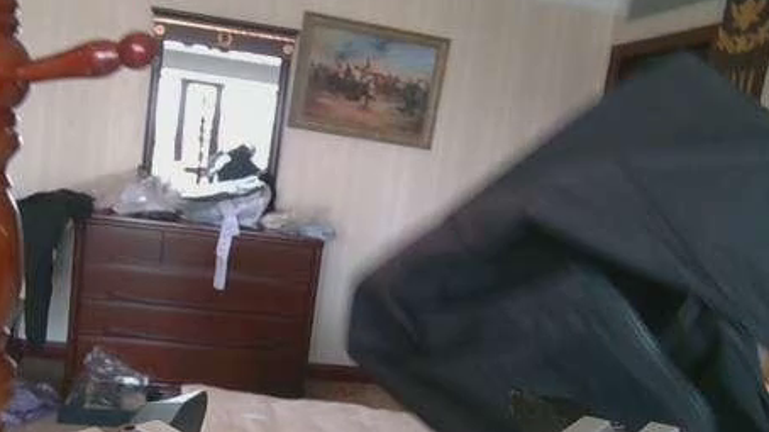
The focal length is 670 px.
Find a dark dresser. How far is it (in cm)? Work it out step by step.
Location: (146, 302)
Edge pixels: (71, 295), (312, 321)
Size in pixels = sqrt((312 - 71)^2 + (321 - 295)^2) = 242 px
Real size: about 113.6 cm
Distance from the camera = focal length * real size / size in pixels = 670 * 113.6 / 242 = 314.5 cm
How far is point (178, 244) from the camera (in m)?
3.12
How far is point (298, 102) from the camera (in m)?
3.58
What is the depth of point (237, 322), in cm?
322.3
